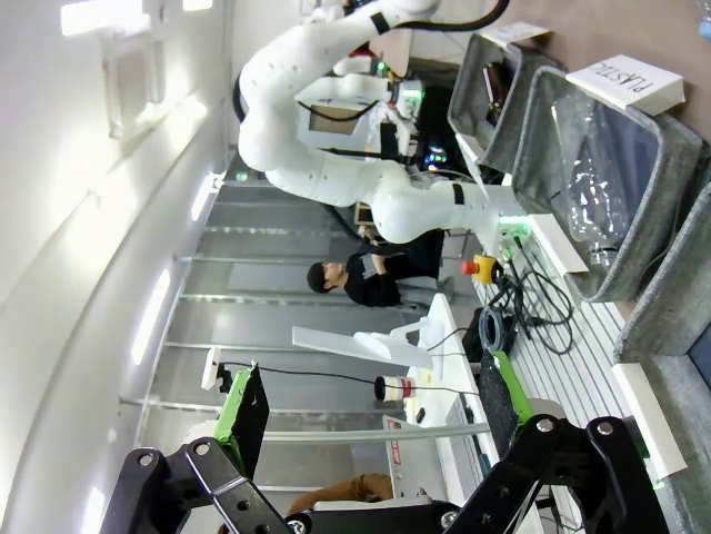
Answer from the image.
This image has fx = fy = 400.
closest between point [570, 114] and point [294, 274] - Point [570, 114]
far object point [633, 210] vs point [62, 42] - Point [62, 42]
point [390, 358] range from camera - 39.4 in
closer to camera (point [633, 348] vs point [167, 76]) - Point [633, 348]
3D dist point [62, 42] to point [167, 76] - 61.7 in
